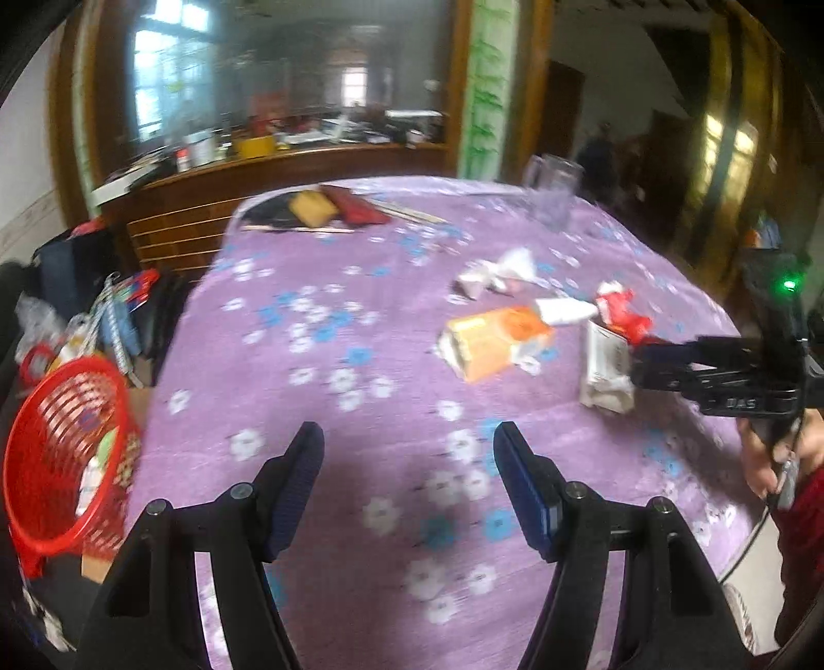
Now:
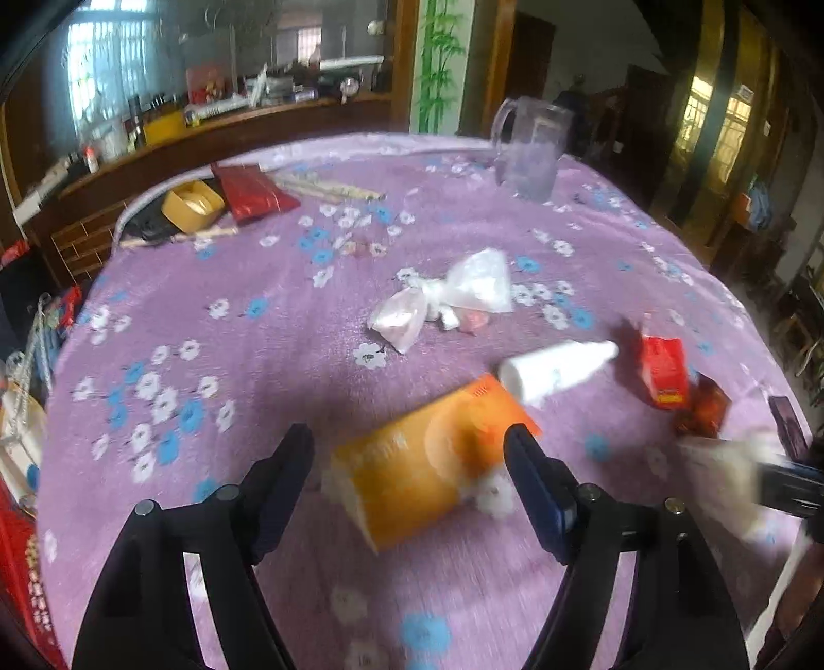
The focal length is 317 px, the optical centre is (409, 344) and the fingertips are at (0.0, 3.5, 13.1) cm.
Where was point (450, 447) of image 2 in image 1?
[506, 329]
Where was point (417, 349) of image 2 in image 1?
[482, 299]
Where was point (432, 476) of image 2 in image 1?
[498, 338]
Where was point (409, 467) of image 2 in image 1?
[487, 332]
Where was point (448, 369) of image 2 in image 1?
[501, 304]
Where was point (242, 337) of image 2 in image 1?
[373, 284]
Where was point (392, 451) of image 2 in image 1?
[478, 325]
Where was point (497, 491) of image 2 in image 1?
[530, 363]
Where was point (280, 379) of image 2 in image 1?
[405, 304]
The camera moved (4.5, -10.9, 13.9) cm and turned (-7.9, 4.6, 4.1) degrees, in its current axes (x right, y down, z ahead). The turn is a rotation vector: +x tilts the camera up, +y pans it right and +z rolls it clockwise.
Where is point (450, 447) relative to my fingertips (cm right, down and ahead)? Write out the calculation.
Same point in image 1: (506, 329)
Lens distortion: small
With the camera's turn undone = (506, 329) rotated by (7.9, -4.6, -4.1) degrees = (477, 279)
Parallax in y = 279 - 447 = -168 px
Pixels from centre = 279 - 344 = -65 px
Depth = (focal length * move down - pixels from centre * move ahead) / parallax = (317 * (-10.9) - (-65) * 13.9) / (-168) = (-3455.3 - (-903.5)) / (-168) = -2551.8 / (-168) = 15.2 cm
Right of the camera: about 2.1 cm
Down from the camera: about 5.1 cm
From the fingertips = (right, down, depth) - fingertips = (2.1, 5.1, 15.2) - (0.0, 3.5, 13.1) = (2.1, 1.6, 2.1) cm
Is that point where the fingertips would close? no
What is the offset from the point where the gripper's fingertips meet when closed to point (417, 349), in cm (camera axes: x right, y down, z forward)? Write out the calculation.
Same point in image 1: (482, 299)
Lens distortion: small
With the camera's turn undone = (482, 299) rotated by (7.9, -4.6, -4.1) degrees = (452, 250)
Parallax in y = 250 - 349 = -99 px
Pixels from centre = 250 - 344 = -94 px
Depth = (focal length * move down - pixels from centre * move ahead) / parallax = (317 * (-10.9) - (-94) * 13.9) / (-99) = (-3455.3 - (-1306.6)) / (-99) = -2148.7 / (-99) = 21.7 cm
Right of the camera = (x - centre x) * depth / focal length = (417 - 409) * 21.7 / 317 = 0.5 cm
Down from the camera = (y - centre y) * depth / focal length = (349 - 344) * 21.7 / 317 = 0.3 cm
From the fingertips = (right, down, depth) - fingertips = (0.5, 0.3, 21.7) - (0.0, 3.5, 13.1) = (0.5, -3.2, 8.6) cm
Is that point where the fingertips would close? no
